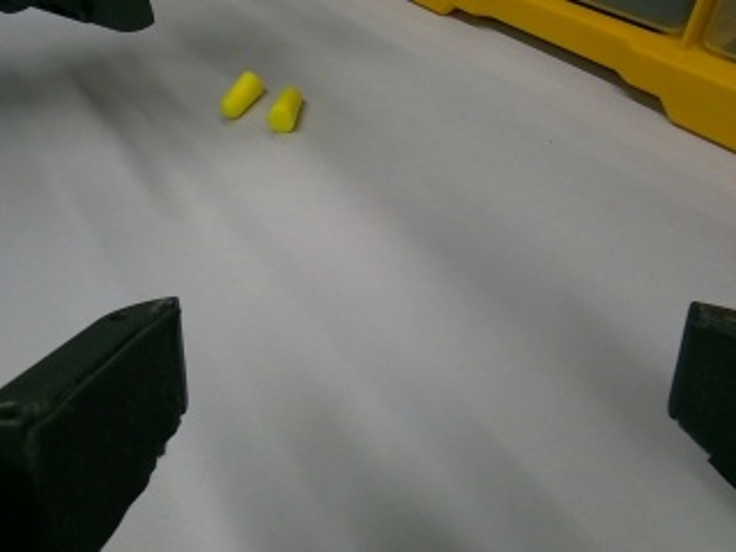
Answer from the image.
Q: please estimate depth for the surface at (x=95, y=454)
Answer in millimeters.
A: Roughly 63 mm from the viewpoint.
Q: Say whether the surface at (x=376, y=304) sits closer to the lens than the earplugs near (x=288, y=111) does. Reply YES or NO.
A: YES
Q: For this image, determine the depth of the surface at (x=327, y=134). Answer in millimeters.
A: Around 228 mm.
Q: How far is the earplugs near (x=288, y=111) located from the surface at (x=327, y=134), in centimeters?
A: 2.1 cm
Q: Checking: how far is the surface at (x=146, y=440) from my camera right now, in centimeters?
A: 7.3 cm, roughly.
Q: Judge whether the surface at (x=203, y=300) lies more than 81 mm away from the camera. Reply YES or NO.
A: YES
